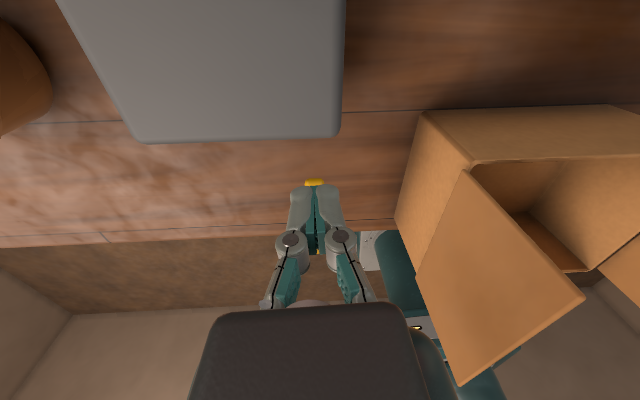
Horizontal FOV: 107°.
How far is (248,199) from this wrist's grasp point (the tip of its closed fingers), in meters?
0.177

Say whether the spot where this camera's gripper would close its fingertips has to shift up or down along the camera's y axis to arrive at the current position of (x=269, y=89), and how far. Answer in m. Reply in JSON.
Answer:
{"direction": "up", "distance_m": 0.069}

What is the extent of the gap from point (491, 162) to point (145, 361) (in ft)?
7.759

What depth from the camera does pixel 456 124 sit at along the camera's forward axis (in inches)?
7.54

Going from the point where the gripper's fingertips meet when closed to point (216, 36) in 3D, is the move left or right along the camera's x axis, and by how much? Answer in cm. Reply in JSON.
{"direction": "left", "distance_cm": 5.1}

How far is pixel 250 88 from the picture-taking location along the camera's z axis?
13.7 cm

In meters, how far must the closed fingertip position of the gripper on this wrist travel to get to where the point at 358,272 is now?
0.046

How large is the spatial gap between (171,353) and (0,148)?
6.750 feet

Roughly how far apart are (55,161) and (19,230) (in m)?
0.144

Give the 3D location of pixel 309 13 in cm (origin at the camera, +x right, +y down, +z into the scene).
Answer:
(-0.5, -9.2, 11.6)

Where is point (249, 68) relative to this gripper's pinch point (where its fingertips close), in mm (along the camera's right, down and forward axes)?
(-37, -77, 10)

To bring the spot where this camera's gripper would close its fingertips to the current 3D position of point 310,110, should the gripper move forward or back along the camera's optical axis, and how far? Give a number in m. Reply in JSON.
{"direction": "forward", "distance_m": 0.027}

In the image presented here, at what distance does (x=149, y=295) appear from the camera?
1817mm

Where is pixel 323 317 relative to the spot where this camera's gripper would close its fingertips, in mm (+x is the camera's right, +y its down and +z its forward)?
(3, 14, -83)

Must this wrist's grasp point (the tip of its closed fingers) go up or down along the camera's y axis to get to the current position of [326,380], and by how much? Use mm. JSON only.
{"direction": "down", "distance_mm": 19}

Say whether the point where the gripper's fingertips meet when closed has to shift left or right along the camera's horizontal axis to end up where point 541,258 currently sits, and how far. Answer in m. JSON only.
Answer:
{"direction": "right", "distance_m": 0.097}

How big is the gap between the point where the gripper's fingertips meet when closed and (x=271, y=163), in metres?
0.143

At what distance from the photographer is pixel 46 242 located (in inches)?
12.11

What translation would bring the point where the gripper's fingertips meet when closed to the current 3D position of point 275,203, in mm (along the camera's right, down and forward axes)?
(-51, -1, 163)

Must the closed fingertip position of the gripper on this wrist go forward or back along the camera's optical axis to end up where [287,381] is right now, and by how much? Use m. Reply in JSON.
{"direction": "back", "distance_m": 0.089}
